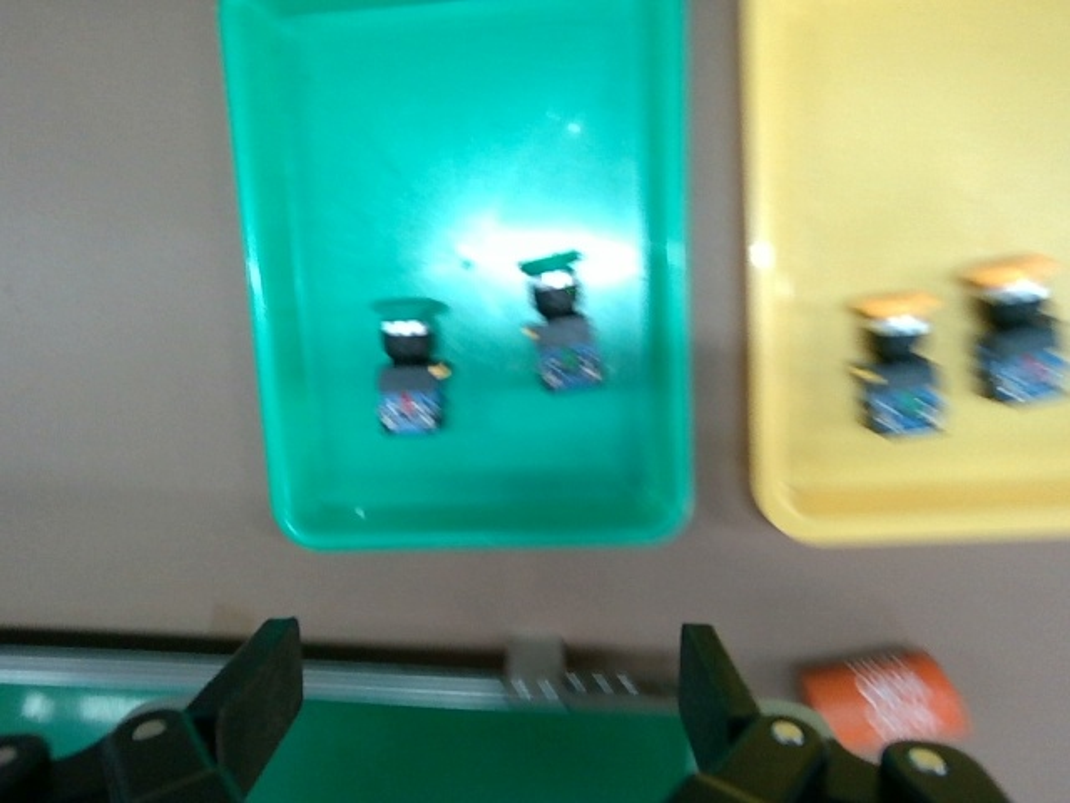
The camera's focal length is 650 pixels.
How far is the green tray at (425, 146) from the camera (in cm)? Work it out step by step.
Actual span ≈ 25.2 cm
Opposite edges: (248, 275), (686, 268)
Span in pixels = √((686 - 248)² + (275 - 268)²) = 438 px
Distance = focal length · actual span / span in pixels = 650 · 25.2 / 438 = 37.4 cm
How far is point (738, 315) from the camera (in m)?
0.38
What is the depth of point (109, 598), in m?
0.44
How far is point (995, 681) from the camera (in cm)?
40.9
